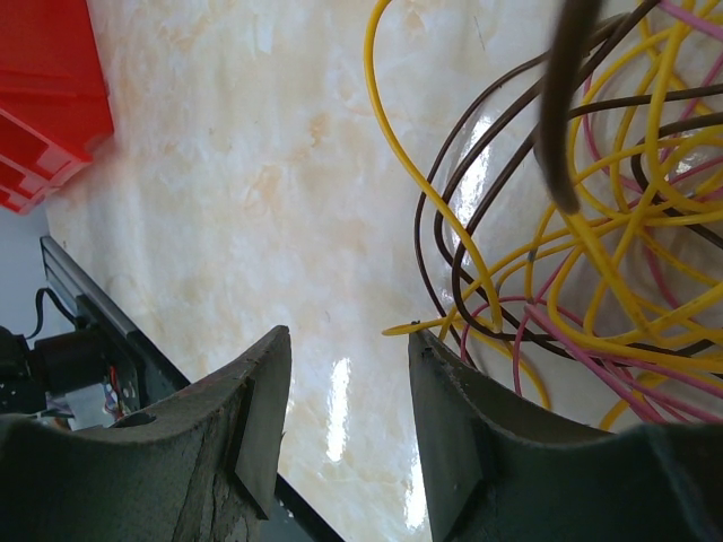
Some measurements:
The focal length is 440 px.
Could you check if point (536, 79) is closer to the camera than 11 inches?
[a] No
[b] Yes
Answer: [b]
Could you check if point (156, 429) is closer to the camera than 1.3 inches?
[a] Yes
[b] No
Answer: [b]
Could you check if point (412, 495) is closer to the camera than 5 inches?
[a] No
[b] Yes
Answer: [a]
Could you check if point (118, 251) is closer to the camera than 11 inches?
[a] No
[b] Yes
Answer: [a]
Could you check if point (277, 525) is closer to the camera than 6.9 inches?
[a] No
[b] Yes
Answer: [a]
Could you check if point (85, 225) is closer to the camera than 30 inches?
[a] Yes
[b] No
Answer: [a]
